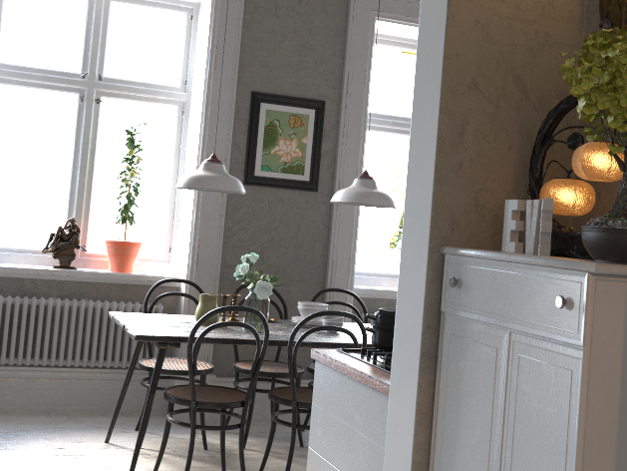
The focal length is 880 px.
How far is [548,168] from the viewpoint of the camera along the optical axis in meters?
2.59

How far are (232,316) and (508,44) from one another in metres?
2.90

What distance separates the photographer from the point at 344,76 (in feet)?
19.5

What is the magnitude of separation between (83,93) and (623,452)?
15.2ft

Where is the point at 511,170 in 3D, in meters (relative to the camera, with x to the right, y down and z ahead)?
(0.57, -0.19, 2.54)

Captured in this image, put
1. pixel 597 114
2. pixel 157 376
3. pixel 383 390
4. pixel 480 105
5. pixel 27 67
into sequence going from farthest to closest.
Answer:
pixel 27 67, pixel 157 376, pixel 383 390, pixel 480 105, pixel 597 114

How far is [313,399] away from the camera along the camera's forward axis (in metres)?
3.34

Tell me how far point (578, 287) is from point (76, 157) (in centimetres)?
445

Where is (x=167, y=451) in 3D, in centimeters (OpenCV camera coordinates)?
(-81, 119, 497)

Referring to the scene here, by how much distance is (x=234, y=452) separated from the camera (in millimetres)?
5074

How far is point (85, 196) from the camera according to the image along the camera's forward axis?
18.9ft

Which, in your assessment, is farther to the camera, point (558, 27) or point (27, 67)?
point (27, 67)

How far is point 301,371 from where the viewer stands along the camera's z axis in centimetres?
531

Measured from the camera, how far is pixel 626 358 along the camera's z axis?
1.91m

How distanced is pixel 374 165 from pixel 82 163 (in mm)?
5172

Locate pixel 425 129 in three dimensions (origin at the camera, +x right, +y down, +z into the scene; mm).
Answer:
(321, -306, 2529)

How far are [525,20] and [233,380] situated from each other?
3738 millimetres

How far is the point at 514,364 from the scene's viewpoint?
2117mm

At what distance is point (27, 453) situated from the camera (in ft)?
15.4

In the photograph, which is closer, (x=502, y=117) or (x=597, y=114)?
(x=597, y=114)

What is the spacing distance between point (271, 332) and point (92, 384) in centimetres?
157

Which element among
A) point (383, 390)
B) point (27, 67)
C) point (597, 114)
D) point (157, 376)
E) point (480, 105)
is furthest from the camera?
point (27, 67)

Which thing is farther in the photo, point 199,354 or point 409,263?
point 199,354
